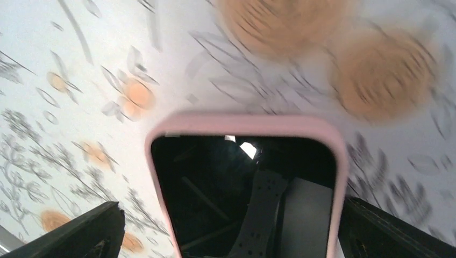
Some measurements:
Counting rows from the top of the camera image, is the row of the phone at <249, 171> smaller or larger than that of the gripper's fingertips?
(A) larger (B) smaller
(B) smaller
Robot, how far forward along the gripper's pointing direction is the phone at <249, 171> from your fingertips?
0.7 cm
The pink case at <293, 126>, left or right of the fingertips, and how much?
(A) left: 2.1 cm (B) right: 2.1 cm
(B) right: 2.1 cm
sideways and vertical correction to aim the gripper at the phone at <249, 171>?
right: 0.6 cm, up: 1.6 cm
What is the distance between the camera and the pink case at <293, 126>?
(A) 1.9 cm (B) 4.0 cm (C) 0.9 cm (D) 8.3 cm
(D) 8.3 cm
